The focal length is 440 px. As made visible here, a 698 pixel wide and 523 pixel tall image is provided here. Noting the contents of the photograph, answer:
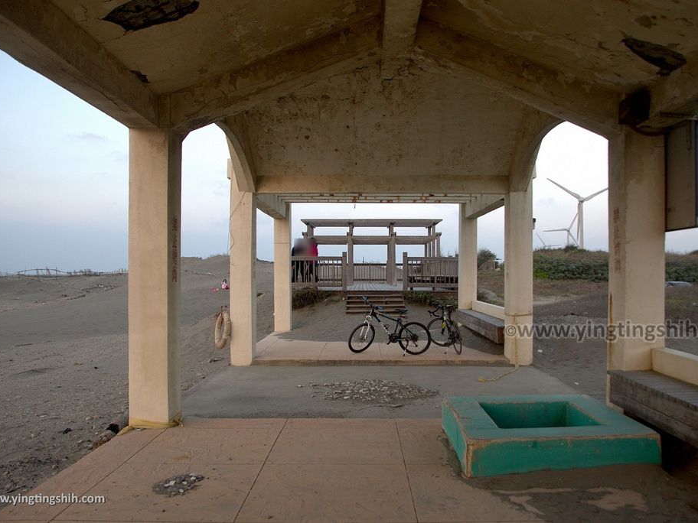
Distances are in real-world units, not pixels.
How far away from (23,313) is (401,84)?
77.9ft

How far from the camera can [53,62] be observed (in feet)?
11.2

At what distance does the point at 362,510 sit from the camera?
10.3 feet

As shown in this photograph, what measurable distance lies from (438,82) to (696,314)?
33.0ft

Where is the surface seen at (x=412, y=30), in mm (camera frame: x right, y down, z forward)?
(670, -2442, 4686)

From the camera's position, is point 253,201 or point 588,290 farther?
point 588,290

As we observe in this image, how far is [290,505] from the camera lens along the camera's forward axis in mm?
3204

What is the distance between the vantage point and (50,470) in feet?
15.2

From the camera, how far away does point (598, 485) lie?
3366 millimetres

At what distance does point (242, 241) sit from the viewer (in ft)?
28.6

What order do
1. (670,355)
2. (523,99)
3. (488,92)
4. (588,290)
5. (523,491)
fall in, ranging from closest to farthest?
(523,491)
(670,355)
(523,99)
(488,92)
(588,290)

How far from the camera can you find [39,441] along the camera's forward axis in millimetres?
5577

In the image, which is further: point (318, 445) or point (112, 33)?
point (318, 445)

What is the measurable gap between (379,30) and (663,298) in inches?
169

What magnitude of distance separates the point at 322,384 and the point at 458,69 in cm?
501

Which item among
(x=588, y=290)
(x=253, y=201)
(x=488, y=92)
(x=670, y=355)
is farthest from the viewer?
(x=588, y=290)

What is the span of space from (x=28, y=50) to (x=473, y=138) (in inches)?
262

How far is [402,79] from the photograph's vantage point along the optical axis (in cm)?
690

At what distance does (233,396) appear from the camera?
21.5 feet

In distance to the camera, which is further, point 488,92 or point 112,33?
point 488,92

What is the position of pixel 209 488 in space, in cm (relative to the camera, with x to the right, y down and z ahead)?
(-110, 178, 350)

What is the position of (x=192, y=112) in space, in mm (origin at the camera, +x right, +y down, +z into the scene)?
(-1738, -1662, 4958)

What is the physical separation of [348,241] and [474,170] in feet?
30.3
